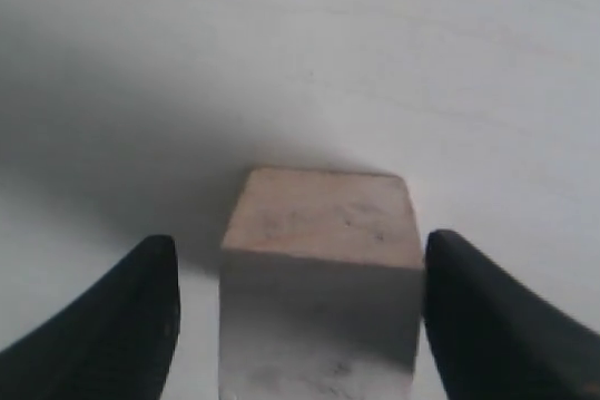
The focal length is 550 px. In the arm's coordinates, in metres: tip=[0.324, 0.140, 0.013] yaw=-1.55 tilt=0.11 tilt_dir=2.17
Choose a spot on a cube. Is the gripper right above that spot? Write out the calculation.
Cube: at (324, 283)
Where the gripper would land: (301, 276)
Offset right in the picture ≈ 0.005 m
Offset up in the picture ≈ 0.009 m
Picture right, in the arm's axes = (cos(yaw), sin(yaw)) = (cos(-1.55), sin(-1.55)) = (0.021, -1.000)
Picture up, in the arm's axes = (-sin(yaw), cos(yaw)) = (1.000, 0.021)
Move = offset right × picture right + offset up × picture up = 0.005 × (0.021, -1.000) + 0.009 × (1.000, 0.021) = (0.009, -0.005) m
Target = tip + move = (0.324, 0.140) + (0.009, -0.005) = (0.333, 0.135) m
Distance to move = √(0.009² + (-0.005)²) = 0.010 m
Lined up (within 0.02 m)? 0.010 < 0.02, so yes
